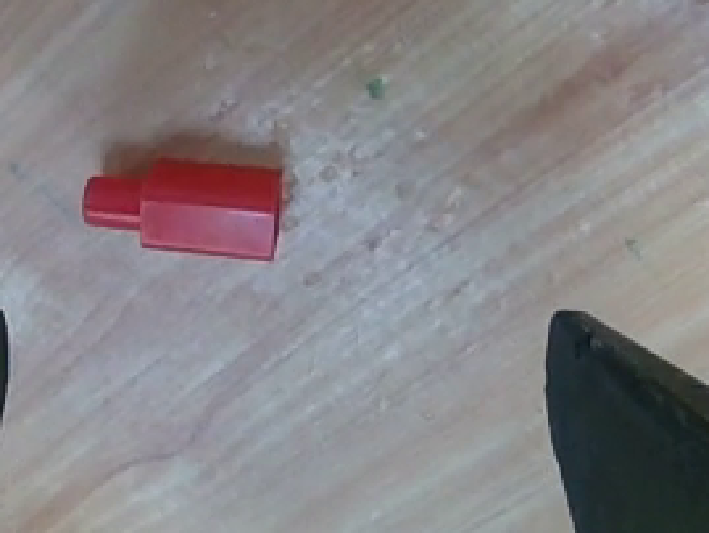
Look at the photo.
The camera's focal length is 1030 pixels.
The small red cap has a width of 1.5 cm.
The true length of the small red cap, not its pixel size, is 3.4 cm.
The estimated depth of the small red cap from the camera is 17.3 cm.
